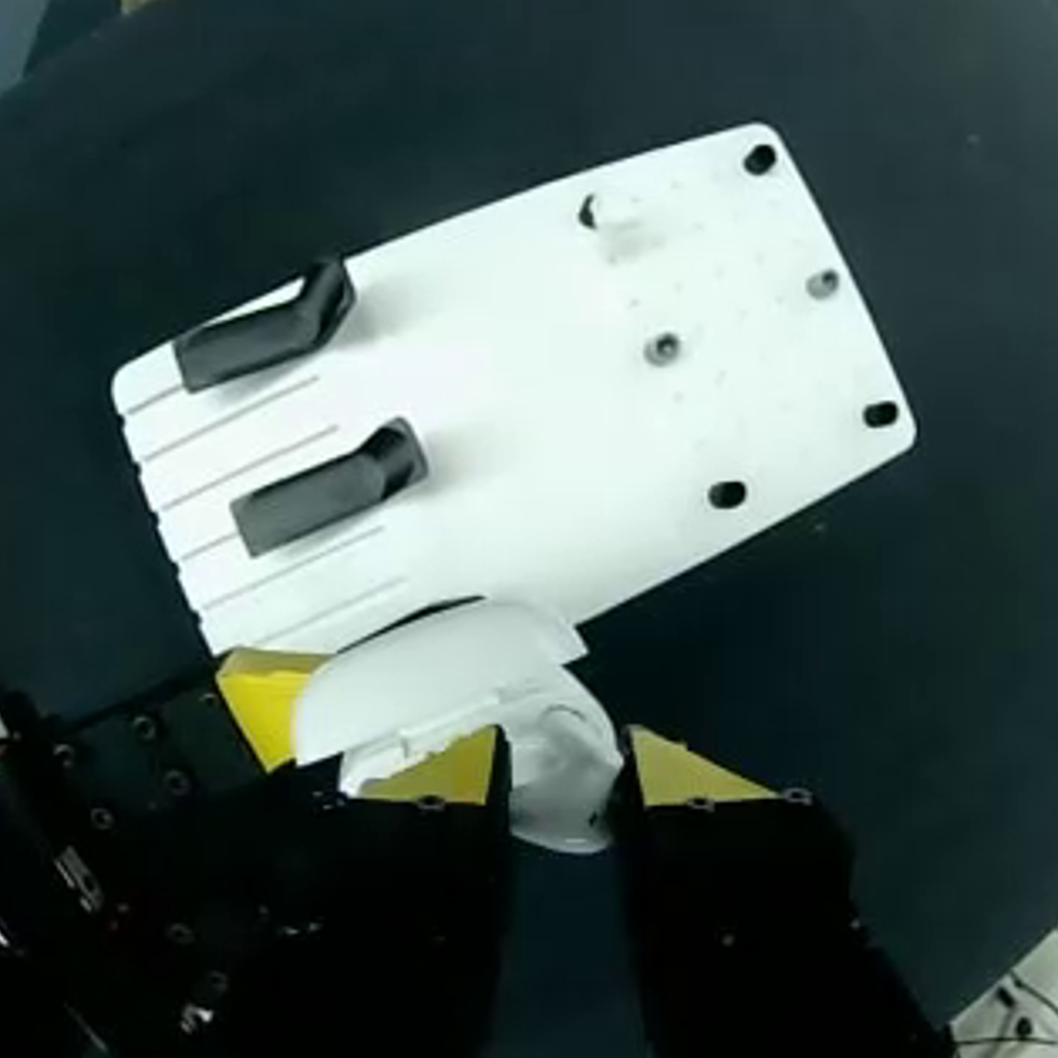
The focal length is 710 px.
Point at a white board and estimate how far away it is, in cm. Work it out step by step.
Pixel: (503, 328)
Opposite edges: (431, 230), (595, 611)
Apparent span = sqrt((595 - 431)^2 + (611 - 230)^2) = 415 px
Real span: about 15.7 cm
Depth = focal length * real span / apparent span = 710 * 15.7 / 415 = 26.9 cm
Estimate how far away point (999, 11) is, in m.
0.34
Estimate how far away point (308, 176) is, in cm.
25.8
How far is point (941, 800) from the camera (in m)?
0.29
